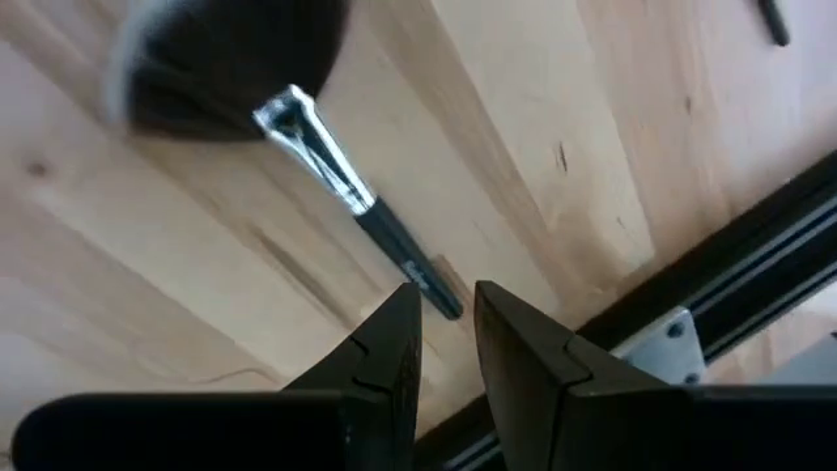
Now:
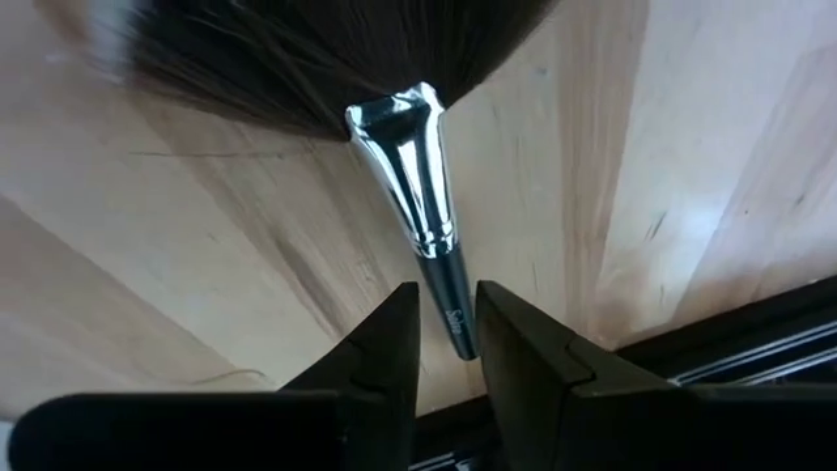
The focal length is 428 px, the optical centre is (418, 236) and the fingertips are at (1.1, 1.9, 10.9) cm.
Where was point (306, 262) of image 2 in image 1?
[286, 251]
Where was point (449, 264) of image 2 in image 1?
[382, 219]
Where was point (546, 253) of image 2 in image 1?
[476, 205]
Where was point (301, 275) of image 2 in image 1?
[287, 264]
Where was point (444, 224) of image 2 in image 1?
[354, 182]
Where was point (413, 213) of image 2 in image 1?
[330, 179]
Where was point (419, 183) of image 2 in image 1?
[322, 155]
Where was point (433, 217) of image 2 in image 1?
[344, 179]
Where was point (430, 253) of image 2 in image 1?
[358, 209]
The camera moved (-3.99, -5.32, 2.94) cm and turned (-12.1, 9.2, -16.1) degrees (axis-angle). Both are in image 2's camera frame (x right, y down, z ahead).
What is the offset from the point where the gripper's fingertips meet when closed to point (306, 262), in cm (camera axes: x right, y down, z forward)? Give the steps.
Same point in image 1: (286, 251)
Lens distortion: small
Corrected for the turn = (286, 251) rotated by (12.1, -9.2, 16.1) degrees = (217, 107)
Disparity in y = 107 - 262 = -155 px
Pixels from centre = 107 - 236 = -129 px
Depth = (focal length * move down - pixels from centre * move ahead) / disparity = (428 * (-5.32) - (-129) * 2.94) / (-155) = (-2276.96 - (-379.26)) / (-155) = -1897.7 / (-155) = 12.2 cm
Right of the camera = (x - centre x) * depth / focal length = (306 - 418) * 12.2 / 428 = -3.2 cm
Down from the camera = (y - centre y) * depth / focal length = (262 - 236) * 12.2 / 428 = 0.7 cm
Offset = (right, down, depth) - fingertips = (-3.2, 0.7, 12.2) - (1.1, 1.9, 10.9) = (-4.3, -1.2, 1.3) cm
Would the fingertips close on that exact spot? no
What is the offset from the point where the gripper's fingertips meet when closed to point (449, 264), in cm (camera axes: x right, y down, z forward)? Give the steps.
Same point in image 1: (382, 219)
Lens distortion: small
Corrected for the turn = (382, 219) rotated by (12.1, -9.2, 16.1) degrees = (329, 106)
Disparity in y = 106 - 264 = -158 px
Pixels from centre = 106 - 236 = -130 px
Depth = (focal length * move down - pixels from centre * move ahead) / disparity = (428 * (-5.32) - (-130) * 2.94) / (-158) = (-2276.96 - (-382.2)) / (-158) = -1894.76 / (-158) = 12.0 cm
Right of the camera = (x - centre x) * depth / focal length = (449 - 418) * 12.0 / 428 = 0.9 cm
Down from the camera = (y - centre y) * depth / focal length = (264 - 236) * 12.0 / 428 = 0.8 cm
Offset = (right, down, depth) - fingertips = (0.9, 0.8, 12.0) - (1.1, 1.9, 10.9) = (-0.2, -1.1, 1.1) cm
Would the fingertips close on that exact spot? maybe
